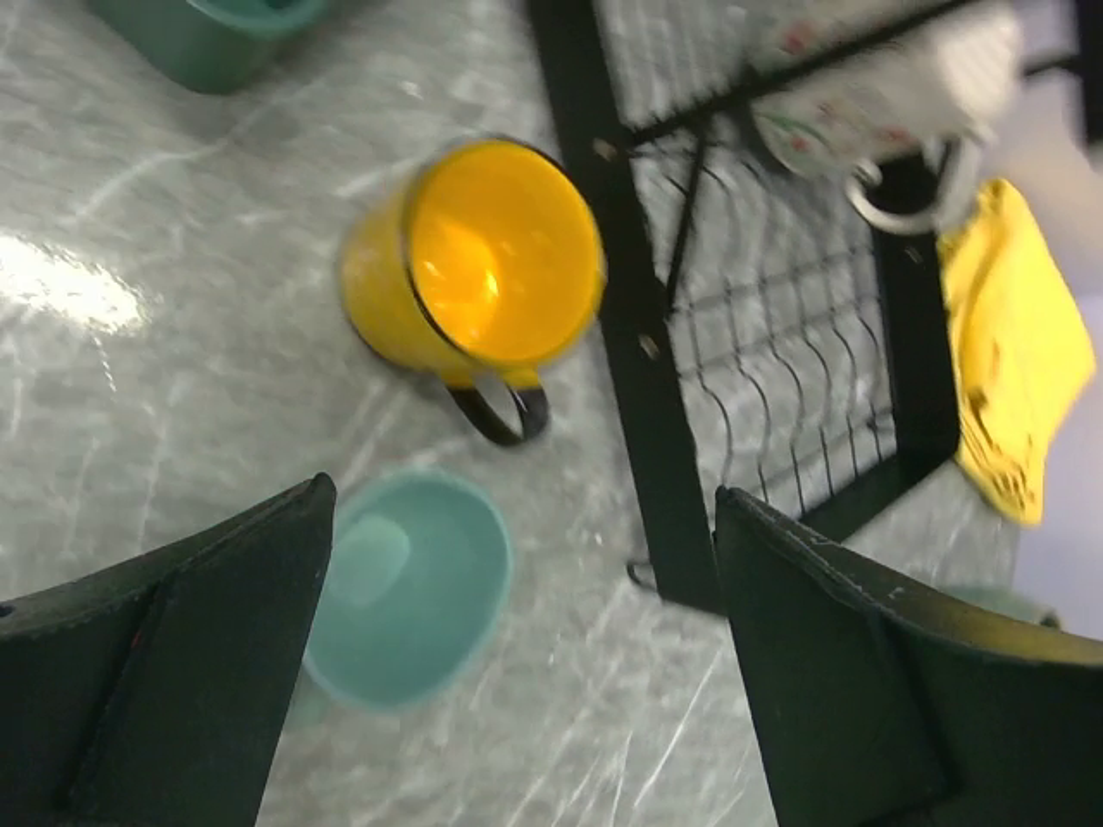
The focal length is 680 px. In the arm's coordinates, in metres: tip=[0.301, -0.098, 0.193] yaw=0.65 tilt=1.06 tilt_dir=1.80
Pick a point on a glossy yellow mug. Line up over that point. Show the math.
Glossy yellow mug: at (473, 274)
Going straight down, the gripper lands at: (291, 468)
Error right in the picture ≈ 0.077 m
Error up in the picture ≈ 0.093 m
Picture right, in the arm's axes = (cos(yaw), sin(yaw)) = (cos(0.65), sin(0.65)) = (0.796, 0.605)
Picture up, in the arm's axes = (-sin(yaw), cos(yaw)) = (-0.605, 0.796)
Move = error right * picture right + error up * picture up = 0.077 * (0.796, 0.605) + 0.093 * (-0.605, 0.796) = (0.005, 0.121) m
Target = tip + move = (0.301, -0.098) + (0.005, 0.121) = (0.306, 0.023) m
Distance to move = sqrt(0.005^2 + 0.121^2) = 0.121 m
Lined up before the move (within 0.02 m)? 0.121 >= 0.02, so no
